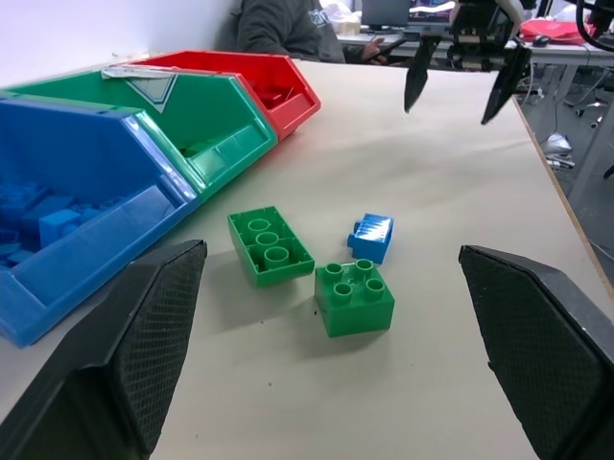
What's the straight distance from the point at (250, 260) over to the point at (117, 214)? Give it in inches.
2.8 in.

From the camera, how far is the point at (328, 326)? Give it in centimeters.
18.1 cm.

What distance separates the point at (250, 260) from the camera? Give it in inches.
7.8 in.

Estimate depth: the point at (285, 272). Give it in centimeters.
19.6 cm.

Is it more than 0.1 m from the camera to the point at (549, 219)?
Yes.

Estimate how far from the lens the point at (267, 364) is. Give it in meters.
0.171 m.

